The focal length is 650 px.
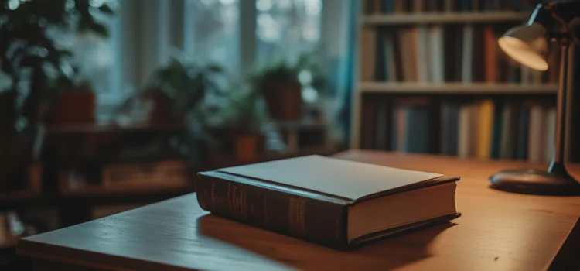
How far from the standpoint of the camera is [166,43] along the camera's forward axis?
3062mm

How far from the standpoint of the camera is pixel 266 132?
2.87 m

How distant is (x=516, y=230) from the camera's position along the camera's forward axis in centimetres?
81

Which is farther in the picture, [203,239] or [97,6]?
[97,6]

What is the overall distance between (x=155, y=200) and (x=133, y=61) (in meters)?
0.73

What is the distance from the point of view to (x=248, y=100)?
272 cm

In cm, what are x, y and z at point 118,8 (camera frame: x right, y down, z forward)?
(-78, -58, 297)

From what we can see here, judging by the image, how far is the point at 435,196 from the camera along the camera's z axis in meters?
0.84

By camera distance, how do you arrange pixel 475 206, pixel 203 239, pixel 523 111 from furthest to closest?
pixel 523 111 → pixel 475 206 → pixel 203 239

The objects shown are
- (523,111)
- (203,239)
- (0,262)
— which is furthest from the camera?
(523,111)

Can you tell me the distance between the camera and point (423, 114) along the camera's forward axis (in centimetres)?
261

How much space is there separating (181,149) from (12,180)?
0.63 meters

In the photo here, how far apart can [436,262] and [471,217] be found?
0.79 feet

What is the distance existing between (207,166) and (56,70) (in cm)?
69

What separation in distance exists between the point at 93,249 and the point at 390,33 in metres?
2.17

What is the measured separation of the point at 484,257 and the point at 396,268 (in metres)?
0.10

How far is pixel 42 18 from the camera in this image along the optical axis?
2141 mm

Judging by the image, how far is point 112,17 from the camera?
2912 millimetres

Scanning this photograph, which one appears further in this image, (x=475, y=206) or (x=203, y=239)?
(x=475, y=206)

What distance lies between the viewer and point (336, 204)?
701 mm

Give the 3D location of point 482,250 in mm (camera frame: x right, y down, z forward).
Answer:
(210, 125, 709)

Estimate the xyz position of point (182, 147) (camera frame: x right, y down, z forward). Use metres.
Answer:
(-0.43, 0.05, 2.61)

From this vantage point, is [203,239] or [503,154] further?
[503,154]
